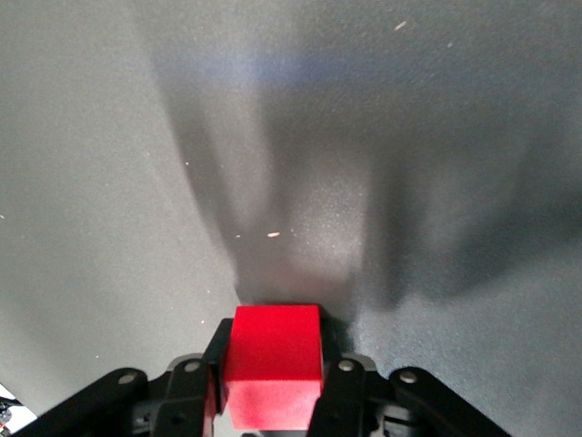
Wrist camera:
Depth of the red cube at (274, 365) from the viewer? ~122 mm
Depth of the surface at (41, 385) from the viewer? ~286 mm
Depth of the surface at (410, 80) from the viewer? ~89 mm
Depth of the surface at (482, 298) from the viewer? ~123 mm
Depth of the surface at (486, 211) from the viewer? ~105 mm
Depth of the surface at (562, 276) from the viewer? ~110 mm
